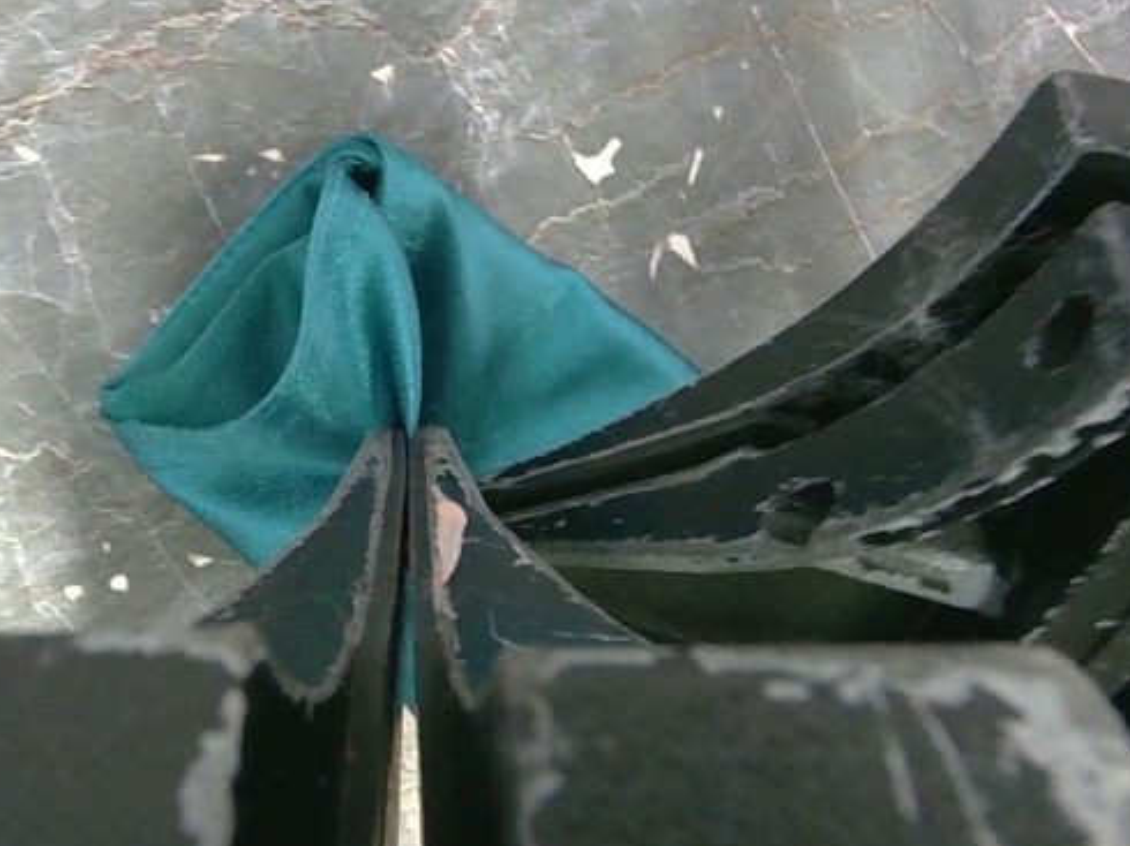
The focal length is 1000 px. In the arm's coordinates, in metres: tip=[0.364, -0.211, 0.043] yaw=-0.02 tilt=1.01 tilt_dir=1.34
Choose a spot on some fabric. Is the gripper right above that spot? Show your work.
Fabric: at (374, 314)
Where the gripper would land: (353, 450)
Error right in the picture ≈ -0.002 m
Error up in the picture ≈ 0.022 m
Picture right, in the arm's axes = (cos(yaw), sin(yaw)) = (cos(-0.02), sin(-0.02)) = (1.000, -0.020)
Picture up, in the arm's axes = (-sin(yaw), cos(yaw)) = (0.020, 1.000)
Move = error right × picture right + error up × picture up = -0.002 × (1.000, -0.020) + 0.022 × (0.020, 1.000) = (-0.002, 0.022) m
Goal = tip + move = (0.364, -0.211) + (-0.002, 0.022) = (0.362, -0.189) m
Distance to move = √((-0.002)² + 0.022²) = 0.022 m
Lined up (within 0.02 m)? 0.022 ≥ 0.02, so no
